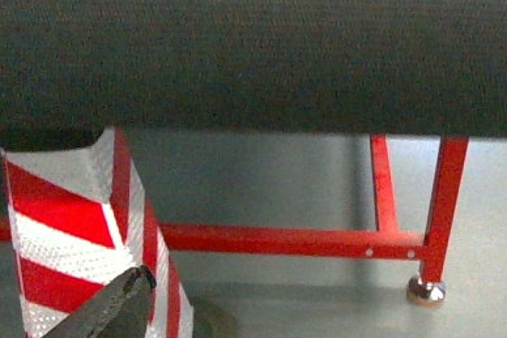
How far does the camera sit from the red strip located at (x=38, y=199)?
61.3 cm

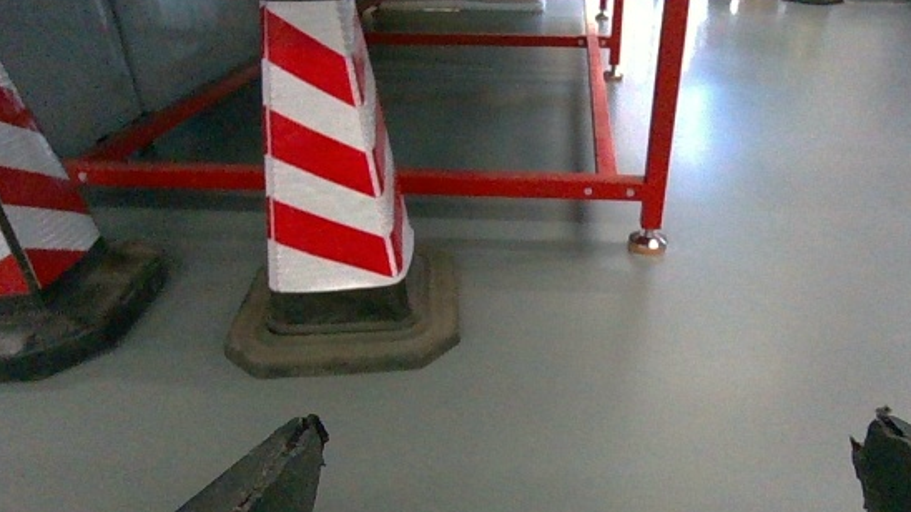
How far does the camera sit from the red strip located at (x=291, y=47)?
88.6 cm

